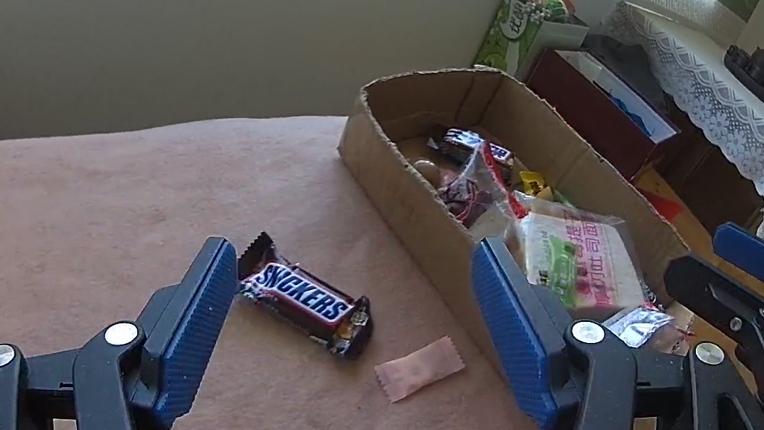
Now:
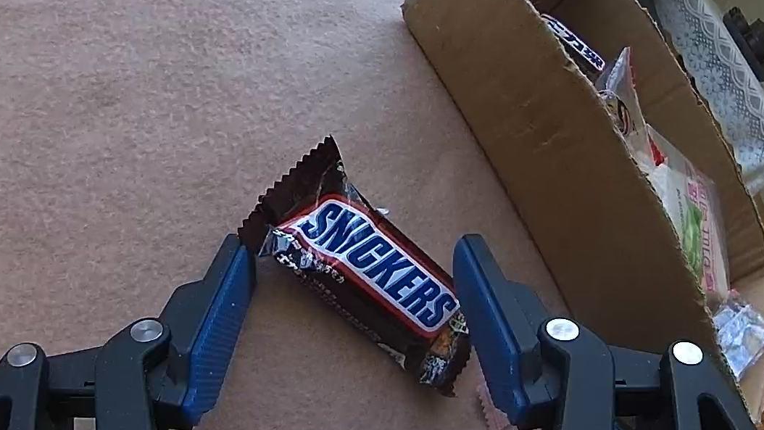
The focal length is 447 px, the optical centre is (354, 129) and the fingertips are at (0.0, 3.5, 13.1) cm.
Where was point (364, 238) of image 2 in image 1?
[285, 277]
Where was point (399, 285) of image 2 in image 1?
[308, 298]
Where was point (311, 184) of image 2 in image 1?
[259, 256]
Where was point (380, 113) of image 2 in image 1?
[318, 215]
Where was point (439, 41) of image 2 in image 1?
[356, 167]
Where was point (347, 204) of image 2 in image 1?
[277, 263]
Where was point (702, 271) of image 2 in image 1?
[586, 290]
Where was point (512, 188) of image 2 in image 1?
[412, 252]
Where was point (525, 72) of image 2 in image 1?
[392, 178]
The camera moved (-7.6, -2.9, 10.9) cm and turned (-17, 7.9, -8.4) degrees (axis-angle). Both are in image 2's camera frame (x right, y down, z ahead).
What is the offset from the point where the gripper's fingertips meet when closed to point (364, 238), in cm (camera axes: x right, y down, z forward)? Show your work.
Match in image 1: (285, 277)
Lens distortion: small
Corrected for the turn = (285, 277) rotated by (17, -7.9, 8.4) degrees = (214, 126)
Shift in x = 214 - 364 = -150 px
Pixels from centre = 214 - 354 = -140 px
Depth = (focal length × move right - pixels from centre × move ahead) / shift = (447 × (-7.6) - (-140) × 10.9) / (-150) = (-3397.2 - (-1526)) / (-150) = -1871.2 / (-150) = 12.5 cm
Right of the camera = (x - centre x) × depth / focal length = (364 - 354) × 12.5 / 447 = 0.3 cm
Down from the camera = (y - centre y) × depth / focal length = (238 - 129) × 12.5 / 447 = 3.0 cm
Offset = (right, down, depth) - fingertips = (0.3, 3.0, 12.5) - (0.0, 3.5, 13.1) = (0.3, -0.5, -0.6) cm
Would closing now pinch that exact spot? yes
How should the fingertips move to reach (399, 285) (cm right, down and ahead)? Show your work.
Match in image 1: (308, 298)
Lens distortion: small
Corrected for the turn = (308, 298) rotated by (17, -7.9, 8.4) degrees = (235, 148)
Shift in x = 235 - 399 = -164 px
Pixels from centre = 235 - 354 = -119 px
Depth = (focal length × move right - pixels from centre × move ahead) / shift = (447 × (-7.6) - (-119) × 10.9) / (-164) = (-3397.2 - (-1297.1)) / (-164) = -2100.1 / (-164) = 12.8 cm
Right of the camera ≈ 1.3 cm
Down from the camera ≈ 4.7 cm
Offset = (right, down, depth) - fingertips = (1.3, 4.7, 12.8) - (0.0, 3.5, 13.1) = (1.3, 1.2, -0.3) cm
Would closing now pinch that exact spot? maybe
